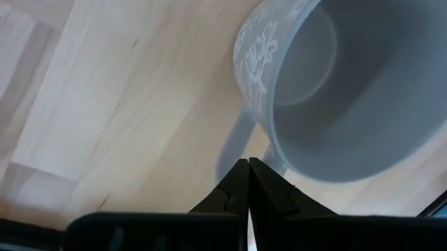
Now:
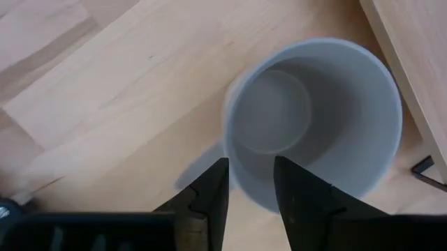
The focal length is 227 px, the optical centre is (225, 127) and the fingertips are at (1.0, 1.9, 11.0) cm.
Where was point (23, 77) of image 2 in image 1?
[10, 123]
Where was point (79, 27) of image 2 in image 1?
[33, 41]
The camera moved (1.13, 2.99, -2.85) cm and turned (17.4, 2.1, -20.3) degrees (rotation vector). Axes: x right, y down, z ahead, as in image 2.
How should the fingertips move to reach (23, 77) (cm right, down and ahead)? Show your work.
Match in image 1: (10, 123)
Lens distortion: small
Without the rotation = (10, 123) rotated by (-17.4, -2.1, 20.3) degrees = (-1, 114)
Parallax in y = 114 - 77 = 37 px
Pixels from centre = 114 - 127 = -13 px
Depth = (focal length * move down - pixels from centre * move ahead) / parallax = (227 * 2.99 - (-13) * (-2.85)) / 37 = (678.73 - 37.05) / 37 = 641.68 / 37 = 17.3 cm
Right of the camera ≈ -15.6 cm
Down from the camera ≈ -3.9 cm
From the fingertips = (right, down, depth) - fingertips = (-15.6, -3.9, 17.3) - (1.0, 1.9, 11.0) = (-16.6, -5.8, 6.3) cm
Between the fingers? no
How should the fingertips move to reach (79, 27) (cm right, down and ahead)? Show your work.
Match in image 1: (33, 41)
Lens distortion: small
Without the rotation = (33, 41) rotated by (-17.4, -2.1, 20.3) degrees = (67, 55)
Parallax in y = 55 - 27 = 28 px
Pixels from centre = 55 - 127 = -72 px
Depth = (focal length * move down - pixels from centre * move ahead) / parallax = (227 * 2.99 - (-72) * (-2.85)) / 28 = (678.73 - 205.2) / 28 = 473.53 / 28 = 16.9 cm
Right of the camera ≈ -11.1 cm
Down from the camera ≈ -7.6 cm
From the fingertips = (right, down, depth) - fingertips = (-11.1, -7.6, 16.9) - (1.0, 1.9, 11.0) = (-12.1, -9.5, 5.9) cm
Between the fingers? no
